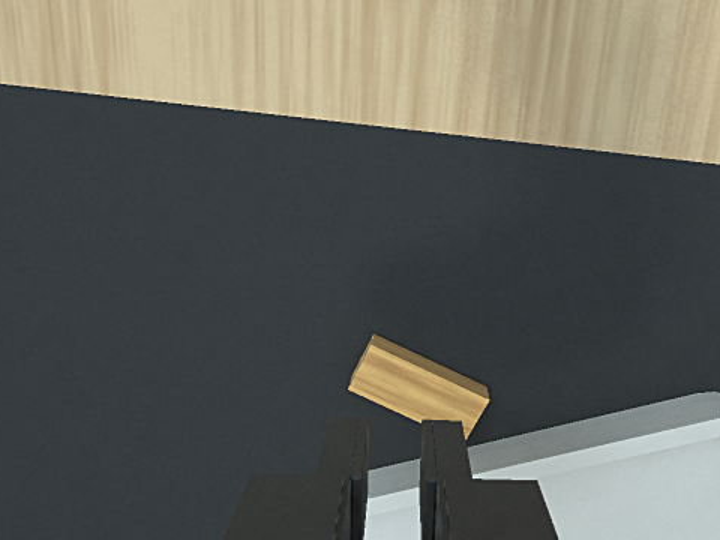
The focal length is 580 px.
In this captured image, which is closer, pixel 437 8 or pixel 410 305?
pixel 437 8

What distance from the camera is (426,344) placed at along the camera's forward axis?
228 mm

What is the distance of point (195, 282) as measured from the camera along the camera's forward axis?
23.2cm

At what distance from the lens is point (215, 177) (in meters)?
0.22

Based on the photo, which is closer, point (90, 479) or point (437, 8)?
point (437, 8)

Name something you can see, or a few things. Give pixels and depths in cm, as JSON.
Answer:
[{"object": "block", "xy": [417, 386], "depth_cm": 22.2}]

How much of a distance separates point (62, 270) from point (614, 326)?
0.22 metres

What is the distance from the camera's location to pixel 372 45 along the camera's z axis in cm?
20.1

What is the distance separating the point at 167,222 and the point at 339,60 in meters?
0.09

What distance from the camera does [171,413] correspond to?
0.25 metres

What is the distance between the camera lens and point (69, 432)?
256 mm

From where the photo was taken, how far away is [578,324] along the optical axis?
220mm

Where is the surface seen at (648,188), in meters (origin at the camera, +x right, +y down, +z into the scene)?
(0.104, -0.029, 0.203)

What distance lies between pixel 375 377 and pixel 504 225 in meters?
0.07

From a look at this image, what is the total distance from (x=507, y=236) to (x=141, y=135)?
0.14 metres

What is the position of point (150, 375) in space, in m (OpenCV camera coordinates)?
(-0.085, 0.043, 0.245)

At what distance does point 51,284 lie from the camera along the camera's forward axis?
238 mm
